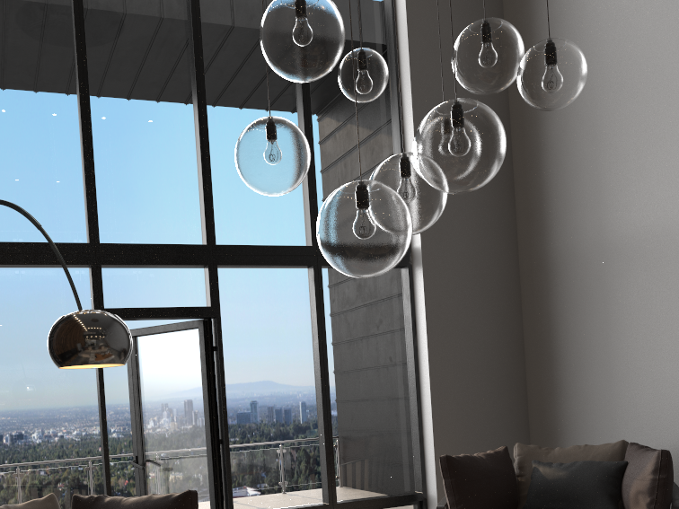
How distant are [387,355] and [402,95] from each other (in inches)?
84.6

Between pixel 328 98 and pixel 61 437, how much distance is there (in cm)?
344

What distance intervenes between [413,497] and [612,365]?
73.7 inches

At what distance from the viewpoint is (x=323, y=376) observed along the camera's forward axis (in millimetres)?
6171

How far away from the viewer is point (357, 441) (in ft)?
20.7

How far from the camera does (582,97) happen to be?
635 cm

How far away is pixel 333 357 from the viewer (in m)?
6.35

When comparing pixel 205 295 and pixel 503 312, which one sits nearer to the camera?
pixel 205 295

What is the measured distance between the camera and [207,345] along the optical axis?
5933 millimetres

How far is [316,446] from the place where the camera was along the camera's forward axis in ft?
20.1

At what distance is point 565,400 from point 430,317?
1273mm

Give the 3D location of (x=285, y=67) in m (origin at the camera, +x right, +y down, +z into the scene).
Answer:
(-0.15, -0.50, 2.30)

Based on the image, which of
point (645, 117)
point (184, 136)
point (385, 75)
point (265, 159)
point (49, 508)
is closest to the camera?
point (265, 159)

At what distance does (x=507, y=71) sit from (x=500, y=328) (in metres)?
4.45

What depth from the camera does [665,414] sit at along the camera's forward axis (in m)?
5.39

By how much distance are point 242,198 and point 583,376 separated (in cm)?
299

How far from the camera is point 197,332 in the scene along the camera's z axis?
19.7 ft

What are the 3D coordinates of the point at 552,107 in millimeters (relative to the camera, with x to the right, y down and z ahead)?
(584, -393, 2305)

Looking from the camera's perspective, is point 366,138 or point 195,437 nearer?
point 195,437

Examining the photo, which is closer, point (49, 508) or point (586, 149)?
point (49, 508)

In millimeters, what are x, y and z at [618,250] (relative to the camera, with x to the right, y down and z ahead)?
(2018, -18, 5898)

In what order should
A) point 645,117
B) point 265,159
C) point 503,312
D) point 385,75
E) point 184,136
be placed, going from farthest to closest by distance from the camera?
point 503,312 → point 184,136 → point 645,117 → point 385,75 → point 265,159

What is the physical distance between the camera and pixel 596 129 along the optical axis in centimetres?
619
